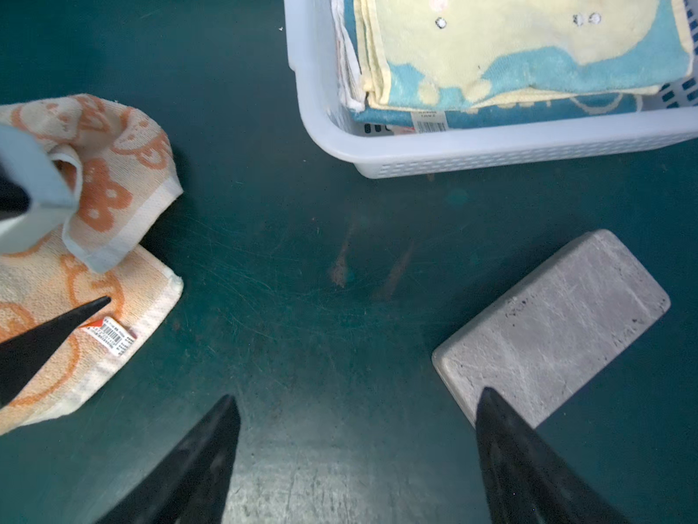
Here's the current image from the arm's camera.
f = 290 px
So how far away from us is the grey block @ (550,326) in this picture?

204mm

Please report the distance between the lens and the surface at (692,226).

251mm

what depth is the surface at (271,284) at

243mm

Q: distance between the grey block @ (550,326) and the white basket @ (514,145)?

117mm

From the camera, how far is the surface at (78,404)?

217mm

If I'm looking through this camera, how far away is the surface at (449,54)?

225mm

